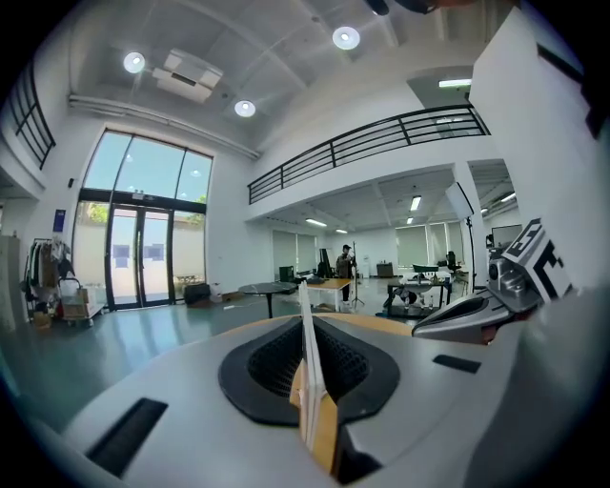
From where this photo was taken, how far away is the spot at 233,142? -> Approximately 357.5 cm
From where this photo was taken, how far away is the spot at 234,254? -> Approximately 404.8 cm
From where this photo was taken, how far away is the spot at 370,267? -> Approximately 591.2 cm
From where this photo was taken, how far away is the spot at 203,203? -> Approximately 351.1 cm
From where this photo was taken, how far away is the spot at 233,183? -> Approximately 403.9 cm
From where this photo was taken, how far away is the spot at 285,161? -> Approximately 357.1 cm
